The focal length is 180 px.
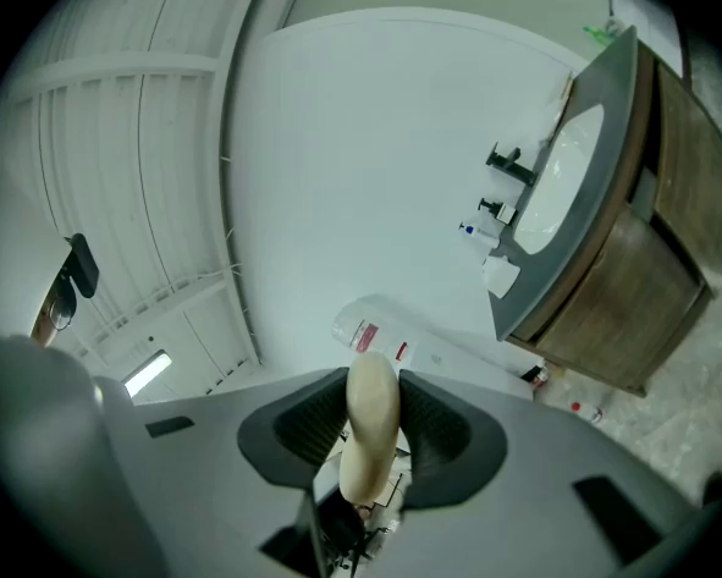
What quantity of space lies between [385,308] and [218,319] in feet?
8.188

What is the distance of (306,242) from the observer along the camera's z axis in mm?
1215

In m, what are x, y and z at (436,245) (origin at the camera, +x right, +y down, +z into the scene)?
(0.349, -0.203, 0.796)

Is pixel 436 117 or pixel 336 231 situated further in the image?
pixel 336 231

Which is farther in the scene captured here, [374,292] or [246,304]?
[246,304]

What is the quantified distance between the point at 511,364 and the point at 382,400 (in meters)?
1.244

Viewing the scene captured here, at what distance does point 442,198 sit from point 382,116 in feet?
1.486

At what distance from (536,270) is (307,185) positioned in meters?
1.136

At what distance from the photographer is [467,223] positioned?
680 mm

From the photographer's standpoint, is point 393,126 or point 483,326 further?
point 483,326

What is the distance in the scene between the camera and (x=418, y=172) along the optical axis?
26.74 inches

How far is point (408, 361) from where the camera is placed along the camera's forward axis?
901mm

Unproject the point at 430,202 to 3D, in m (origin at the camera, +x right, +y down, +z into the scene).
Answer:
(0.298, -0.375, 0.717)

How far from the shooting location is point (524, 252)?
383 millimetres

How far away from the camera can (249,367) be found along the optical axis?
3.260 metres

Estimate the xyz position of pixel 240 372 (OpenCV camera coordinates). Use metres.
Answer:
(-2.386, 1.636, 3.138)

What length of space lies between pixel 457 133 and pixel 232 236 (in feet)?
7.005

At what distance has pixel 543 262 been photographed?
0.953 feet

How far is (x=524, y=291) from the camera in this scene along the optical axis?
1.079 ft

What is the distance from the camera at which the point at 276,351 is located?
2.684 metres

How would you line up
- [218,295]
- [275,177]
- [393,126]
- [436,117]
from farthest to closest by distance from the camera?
[218,295] > [275,177] > [393,126] > [436,117]

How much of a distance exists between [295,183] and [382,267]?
75.3 cm

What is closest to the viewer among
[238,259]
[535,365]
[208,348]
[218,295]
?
[535,365]
